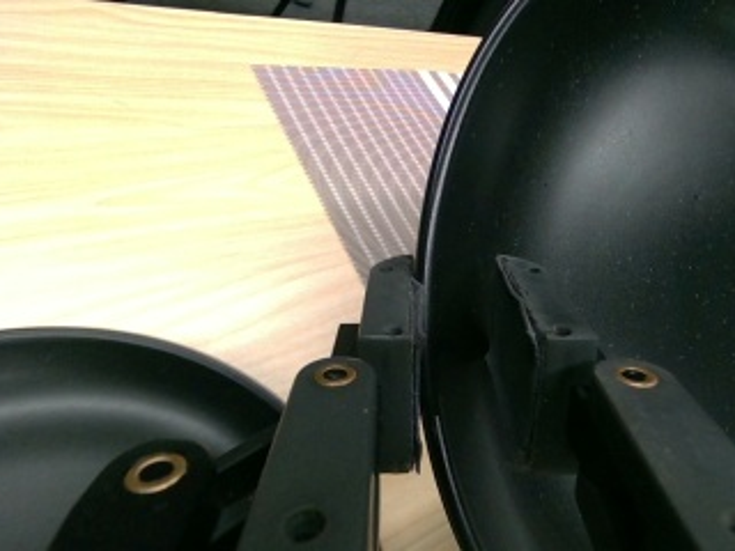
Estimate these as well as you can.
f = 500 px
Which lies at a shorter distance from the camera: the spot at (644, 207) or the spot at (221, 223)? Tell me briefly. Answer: The spot at (644, 207) is closer.
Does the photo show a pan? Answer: yes
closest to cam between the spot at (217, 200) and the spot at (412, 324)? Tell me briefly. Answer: The spot at (412, 324) sits closer.
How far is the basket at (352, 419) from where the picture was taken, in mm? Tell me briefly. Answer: I can't tell, because I don't see any basket.
